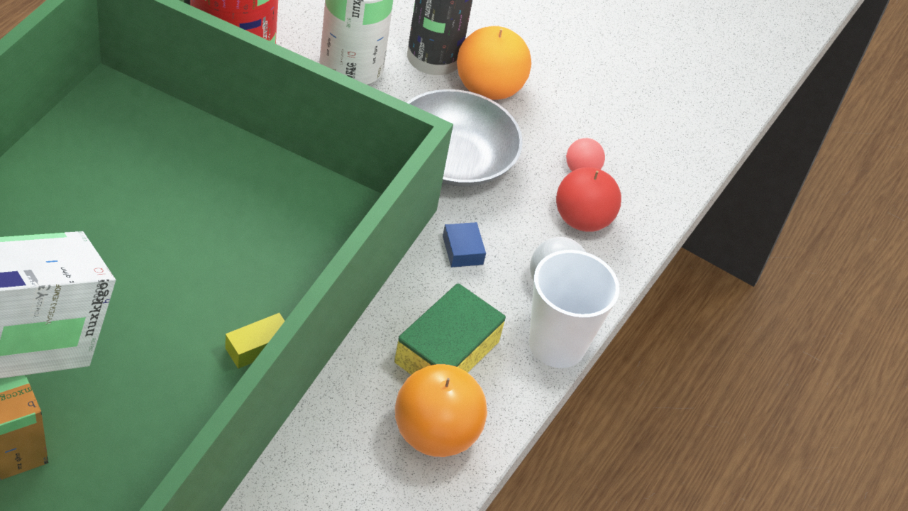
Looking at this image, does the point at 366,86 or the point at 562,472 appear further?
the point at 562,472

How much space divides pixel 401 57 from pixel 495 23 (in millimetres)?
129

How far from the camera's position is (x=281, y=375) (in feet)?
3.826

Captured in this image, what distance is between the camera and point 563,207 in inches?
55.24

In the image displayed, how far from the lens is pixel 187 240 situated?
4.427 feet

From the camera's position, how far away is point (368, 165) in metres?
1.404

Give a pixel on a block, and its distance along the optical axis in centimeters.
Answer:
[464, 244], 137.4 centimeters

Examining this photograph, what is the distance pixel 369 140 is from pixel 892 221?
1464mm

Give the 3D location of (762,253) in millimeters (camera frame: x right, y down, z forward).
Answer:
(505, -3, 2355)

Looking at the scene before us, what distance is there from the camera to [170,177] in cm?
139.8

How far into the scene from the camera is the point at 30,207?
1349 millimetres

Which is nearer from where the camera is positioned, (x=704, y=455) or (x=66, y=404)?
(x=66, y=404)

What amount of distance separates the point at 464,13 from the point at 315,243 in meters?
0.308

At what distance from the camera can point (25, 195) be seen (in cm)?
135.8

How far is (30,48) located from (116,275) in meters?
0.234

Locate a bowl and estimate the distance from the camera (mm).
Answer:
(474, 135), 1492 mm

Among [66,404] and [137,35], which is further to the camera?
[137,35]

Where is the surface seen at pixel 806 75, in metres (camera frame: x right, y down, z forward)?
(0.408, -0.208, 1.663)

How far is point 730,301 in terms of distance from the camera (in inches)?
93.83
